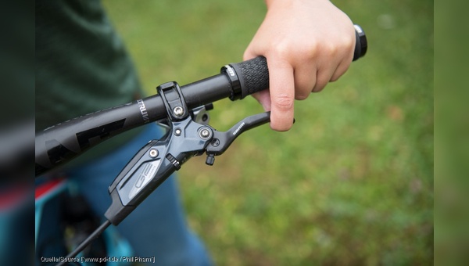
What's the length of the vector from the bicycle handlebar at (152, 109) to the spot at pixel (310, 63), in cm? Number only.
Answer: 14.5
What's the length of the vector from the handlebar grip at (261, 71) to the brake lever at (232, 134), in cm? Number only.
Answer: 6.5
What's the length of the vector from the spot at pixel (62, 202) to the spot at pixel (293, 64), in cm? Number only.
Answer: 32.4
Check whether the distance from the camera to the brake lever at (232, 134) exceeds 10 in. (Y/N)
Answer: Y
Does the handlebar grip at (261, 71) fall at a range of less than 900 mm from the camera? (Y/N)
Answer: Y
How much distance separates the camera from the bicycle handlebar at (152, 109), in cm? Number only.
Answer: 59.6
